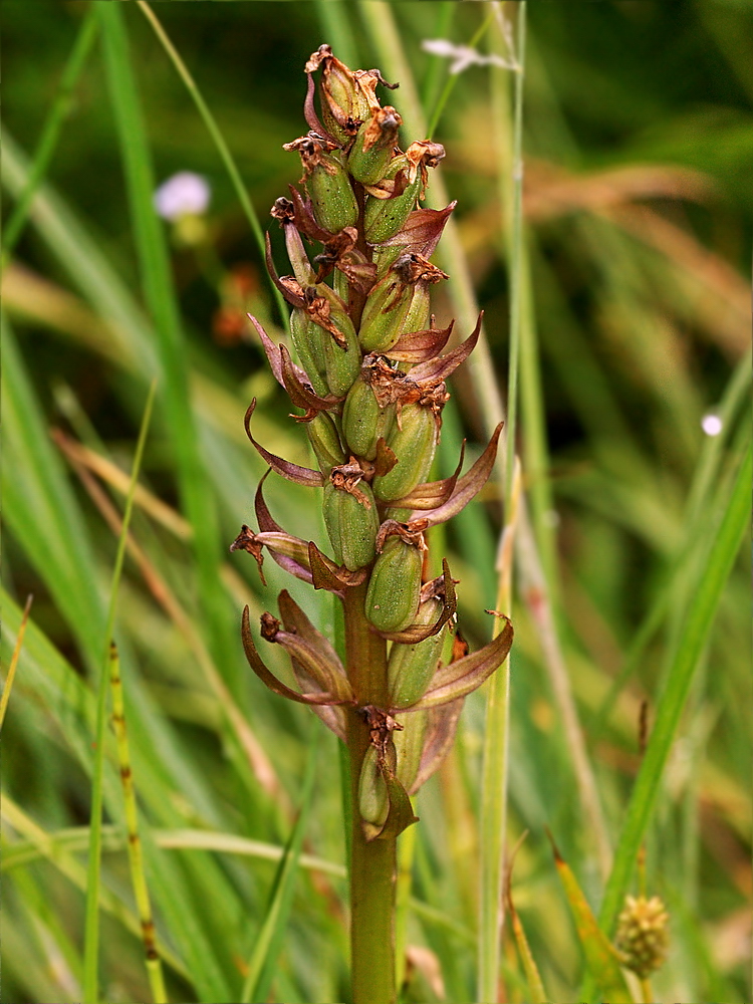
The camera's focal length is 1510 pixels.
[request] More than 0.1 metres between the camera and the green seed capsule at (415,661)? Answer in JSON.
[reply] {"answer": true}
[request] distance from camera to point (339,280) (m)? Answer in JSON.
[reply] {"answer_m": 0.193}
[request] how far away is the seed pod cluster from the camera in this shot
Measure in m. Answer in JSON.
[reply] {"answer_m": 0.189}
[request] So is point (389,535) further from the camera than 0.1 metres, would you say? Answer in JSON.
[reply] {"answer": true}
[request] Estimate depth: point (367,596). Measure in m. Answer in JSON.
[reply] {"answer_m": 0.194}
